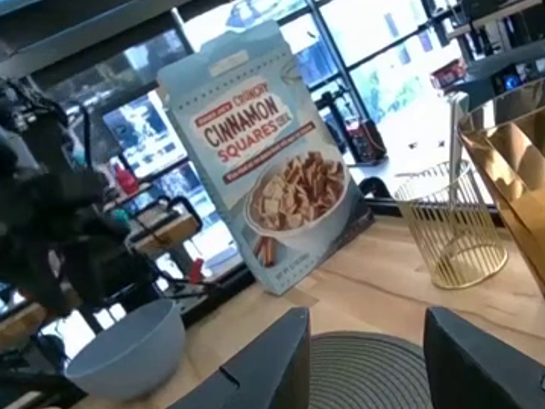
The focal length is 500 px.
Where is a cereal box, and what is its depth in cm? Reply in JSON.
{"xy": [281, 189], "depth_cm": 66.9}
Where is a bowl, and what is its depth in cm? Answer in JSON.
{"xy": [126, 361], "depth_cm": 53.9}
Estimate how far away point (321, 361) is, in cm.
46.2
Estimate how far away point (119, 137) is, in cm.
362.5
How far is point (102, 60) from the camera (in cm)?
366.5
